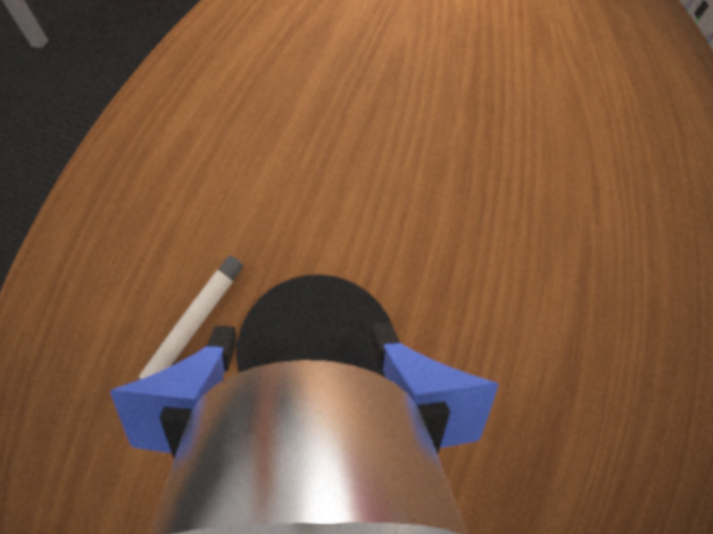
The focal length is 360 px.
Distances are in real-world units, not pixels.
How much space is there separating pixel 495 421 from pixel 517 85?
32.2 cm

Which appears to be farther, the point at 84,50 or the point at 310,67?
the point at 84,50

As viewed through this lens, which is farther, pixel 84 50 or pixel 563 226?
pixel 84 50

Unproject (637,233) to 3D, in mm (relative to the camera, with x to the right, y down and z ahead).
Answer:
(289, -25, 294)

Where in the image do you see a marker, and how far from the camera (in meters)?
(194, 317), 0.213 meters

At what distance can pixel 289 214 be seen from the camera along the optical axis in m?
0.255

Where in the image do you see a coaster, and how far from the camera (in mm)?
(311, 324), 231 mm

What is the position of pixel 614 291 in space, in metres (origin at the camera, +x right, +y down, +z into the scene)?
(0.234, 0.028, 0.271)

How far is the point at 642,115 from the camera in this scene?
357 millimetres

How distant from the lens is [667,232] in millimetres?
302

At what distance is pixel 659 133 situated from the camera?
1.158 feet

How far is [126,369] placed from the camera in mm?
207

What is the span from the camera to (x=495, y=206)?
278 millimetres

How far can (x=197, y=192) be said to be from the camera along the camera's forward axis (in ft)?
0.824

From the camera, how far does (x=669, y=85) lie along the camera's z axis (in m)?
0.406

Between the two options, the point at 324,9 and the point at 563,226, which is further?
the point at 324,9

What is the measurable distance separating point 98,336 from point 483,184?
0.321m

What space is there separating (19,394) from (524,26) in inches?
26.64

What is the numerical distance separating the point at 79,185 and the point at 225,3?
27.3 centimetres
